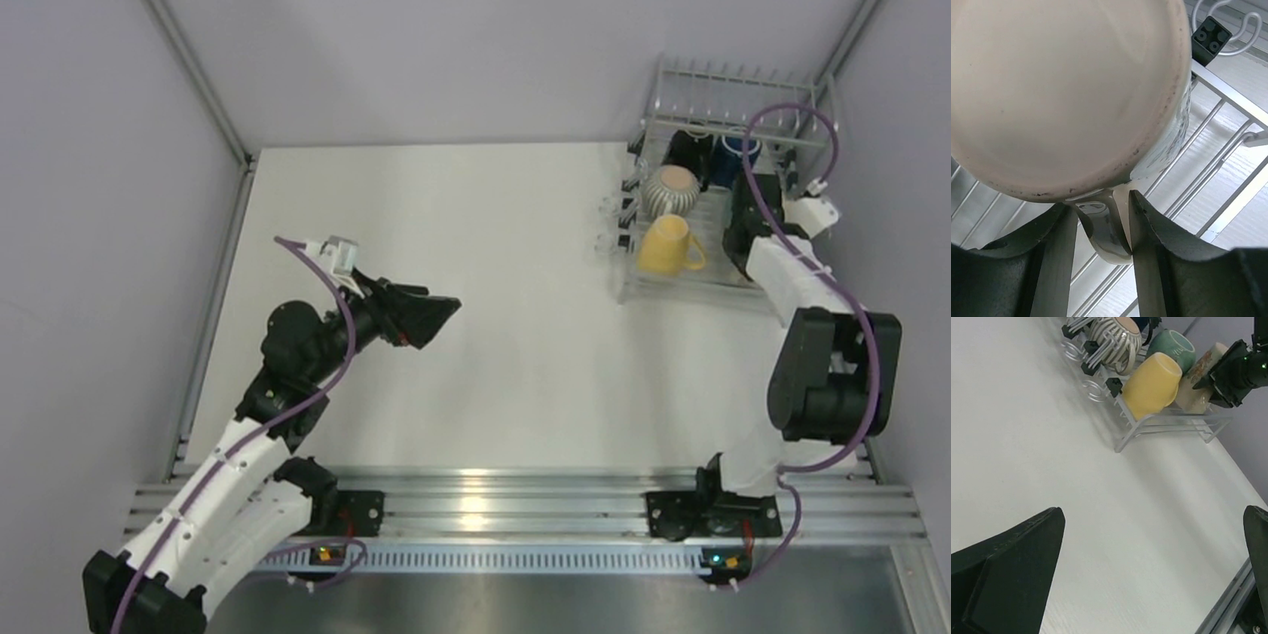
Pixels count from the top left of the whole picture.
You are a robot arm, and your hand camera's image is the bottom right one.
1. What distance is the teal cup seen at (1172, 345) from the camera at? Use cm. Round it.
65
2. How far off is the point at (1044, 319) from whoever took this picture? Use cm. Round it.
65
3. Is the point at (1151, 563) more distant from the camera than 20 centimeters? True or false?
True
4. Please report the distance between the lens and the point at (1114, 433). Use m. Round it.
0.58
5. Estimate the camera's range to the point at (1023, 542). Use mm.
110
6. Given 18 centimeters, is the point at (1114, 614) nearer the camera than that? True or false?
False
